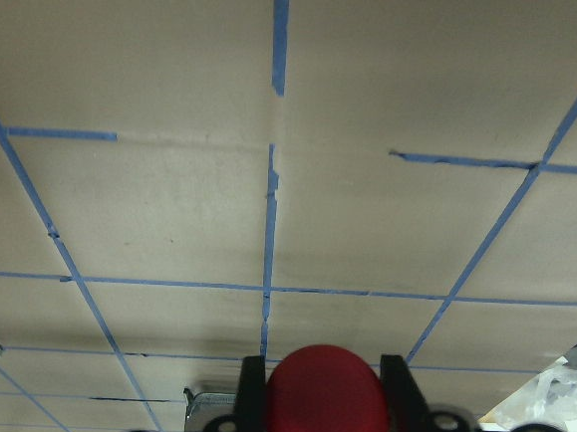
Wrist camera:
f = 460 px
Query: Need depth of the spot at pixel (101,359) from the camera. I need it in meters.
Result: The depth is 0.791 m.
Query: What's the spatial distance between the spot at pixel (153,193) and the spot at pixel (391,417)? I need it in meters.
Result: Looks like 0.367 m.
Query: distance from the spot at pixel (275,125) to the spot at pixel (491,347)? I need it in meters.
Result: Around 0.542 m.
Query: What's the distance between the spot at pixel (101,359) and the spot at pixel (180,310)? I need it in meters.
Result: Around 0.256 m.
